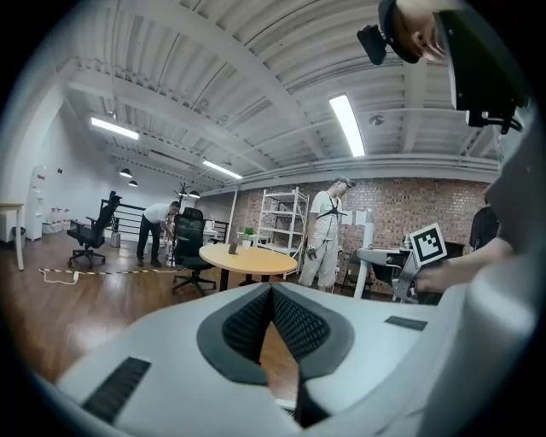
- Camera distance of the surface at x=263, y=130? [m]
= 3.70
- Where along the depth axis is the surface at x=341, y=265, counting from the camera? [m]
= 3.93
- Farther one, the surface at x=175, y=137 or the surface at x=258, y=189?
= surface at x=258, y=189
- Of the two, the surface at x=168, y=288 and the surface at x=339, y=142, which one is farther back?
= surface at x=339, y=142
